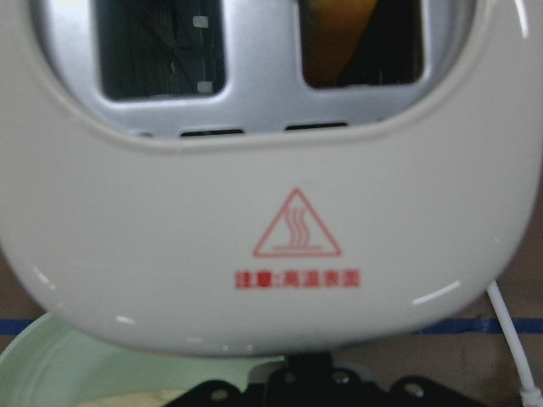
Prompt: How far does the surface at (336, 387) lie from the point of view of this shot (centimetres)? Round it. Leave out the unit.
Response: 11

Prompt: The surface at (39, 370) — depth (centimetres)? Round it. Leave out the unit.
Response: 23

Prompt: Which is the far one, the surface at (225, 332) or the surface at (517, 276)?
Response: surface at (517, 276)

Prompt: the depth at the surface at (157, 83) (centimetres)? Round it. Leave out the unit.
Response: 12

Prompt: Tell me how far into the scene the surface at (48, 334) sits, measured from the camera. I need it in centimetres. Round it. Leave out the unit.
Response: 22

